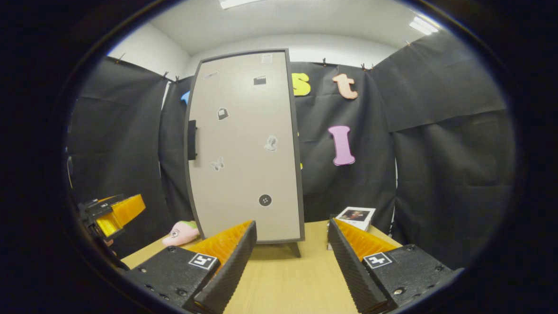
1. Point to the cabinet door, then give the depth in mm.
(243, 146), 470 mm
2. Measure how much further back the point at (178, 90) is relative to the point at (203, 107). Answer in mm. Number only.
595
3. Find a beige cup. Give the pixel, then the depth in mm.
no beige cup visible
